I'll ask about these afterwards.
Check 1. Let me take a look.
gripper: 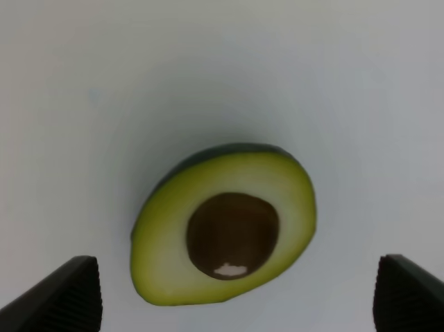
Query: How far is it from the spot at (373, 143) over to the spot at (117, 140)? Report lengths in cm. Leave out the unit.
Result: 13.6
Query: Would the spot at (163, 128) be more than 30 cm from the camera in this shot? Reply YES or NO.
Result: NO
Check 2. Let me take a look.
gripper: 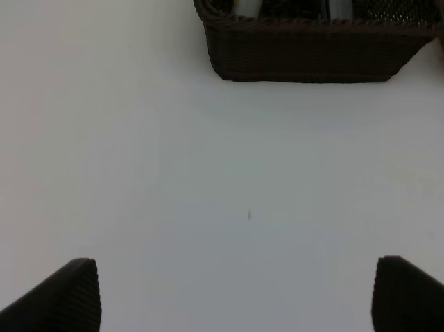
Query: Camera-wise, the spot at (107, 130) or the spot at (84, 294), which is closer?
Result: spot at (84, 294)
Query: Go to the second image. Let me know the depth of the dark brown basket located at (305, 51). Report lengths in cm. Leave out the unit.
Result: 47.7
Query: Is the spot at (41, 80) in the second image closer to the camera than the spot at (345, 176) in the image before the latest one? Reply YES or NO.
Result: NO
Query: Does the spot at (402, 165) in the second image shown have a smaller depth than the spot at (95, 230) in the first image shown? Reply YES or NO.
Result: NO
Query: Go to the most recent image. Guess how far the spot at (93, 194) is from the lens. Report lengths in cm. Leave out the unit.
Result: 40.6
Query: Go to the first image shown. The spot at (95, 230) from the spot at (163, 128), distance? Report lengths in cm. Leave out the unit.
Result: 7.3
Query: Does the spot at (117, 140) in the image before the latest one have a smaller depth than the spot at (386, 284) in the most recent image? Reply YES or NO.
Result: NO
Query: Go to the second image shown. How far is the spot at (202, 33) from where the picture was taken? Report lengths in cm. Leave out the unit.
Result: 59.0
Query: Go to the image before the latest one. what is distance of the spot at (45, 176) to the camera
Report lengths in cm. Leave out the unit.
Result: 23.5
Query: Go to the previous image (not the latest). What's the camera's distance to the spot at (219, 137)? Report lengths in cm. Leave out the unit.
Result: 22.5
